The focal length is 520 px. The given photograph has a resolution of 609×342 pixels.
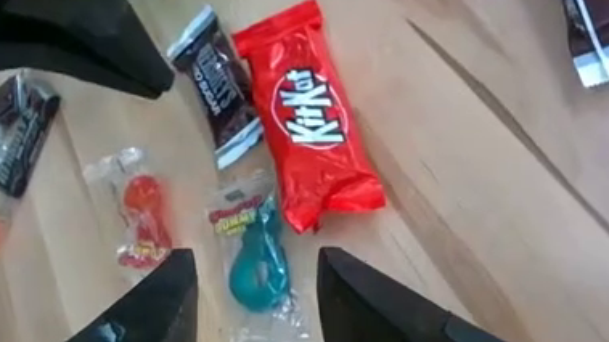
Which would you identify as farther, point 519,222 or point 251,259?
point 251,259

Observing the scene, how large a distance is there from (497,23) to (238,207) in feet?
0.381

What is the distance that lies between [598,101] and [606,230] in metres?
0.037

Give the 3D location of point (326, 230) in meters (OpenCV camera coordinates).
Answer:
(0.008, 0.022, 0.198)

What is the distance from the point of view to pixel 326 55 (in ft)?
0.680

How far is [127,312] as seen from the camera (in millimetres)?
71

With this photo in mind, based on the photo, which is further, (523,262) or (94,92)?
(94,92)

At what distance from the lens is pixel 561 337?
0.511ft

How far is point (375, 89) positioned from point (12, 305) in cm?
24.6

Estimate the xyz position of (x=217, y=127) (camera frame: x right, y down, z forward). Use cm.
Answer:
(-3.9, -1.9, 22.8)

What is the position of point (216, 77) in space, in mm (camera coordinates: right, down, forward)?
(-40, -42, 232)

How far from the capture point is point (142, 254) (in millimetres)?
226

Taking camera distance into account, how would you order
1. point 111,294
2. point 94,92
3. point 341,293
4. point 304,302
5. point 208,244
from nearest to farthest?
point 341,293, point 304,302, point 208,244, point 111,294, point 94,92

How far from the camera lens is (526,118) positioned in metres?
0.173

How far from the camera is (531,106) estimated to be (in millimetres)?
173

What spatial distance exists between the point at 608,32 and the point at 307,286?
4.78 inches

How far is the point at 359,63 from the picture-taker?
20.7 centimetres

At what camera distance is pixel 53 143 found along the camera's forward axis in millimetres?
301

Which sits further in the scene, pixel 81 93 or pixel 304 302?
pixel 81 93

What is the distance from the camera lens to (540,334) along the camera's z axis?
0.519 feet

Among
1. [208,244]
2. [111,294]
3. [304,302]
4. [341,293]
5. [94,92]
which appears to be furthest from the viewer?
[94,92]

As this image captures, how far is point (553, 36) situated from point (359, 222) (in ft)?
0.276
